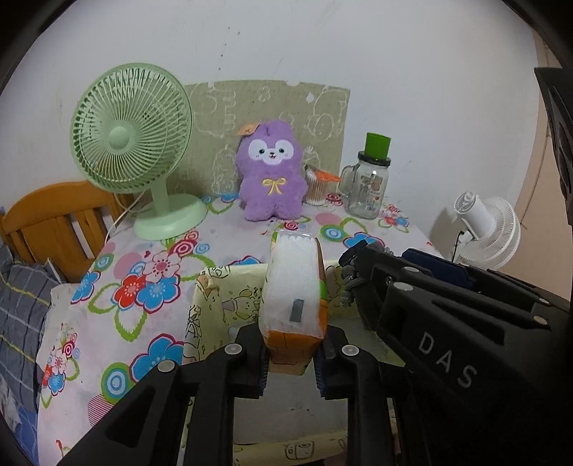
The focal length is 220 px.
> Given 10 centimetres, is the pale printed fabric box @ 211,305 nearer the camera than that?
no
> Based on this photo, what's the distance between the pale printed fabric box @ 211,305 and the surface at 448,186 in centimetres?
roughly 81.7 centimetres
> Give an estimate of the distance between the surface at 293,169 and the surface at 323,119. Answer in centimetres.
roughly 17.1 centimetres
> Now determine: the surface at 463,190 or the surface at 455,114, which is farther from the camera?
the surface at 463,190
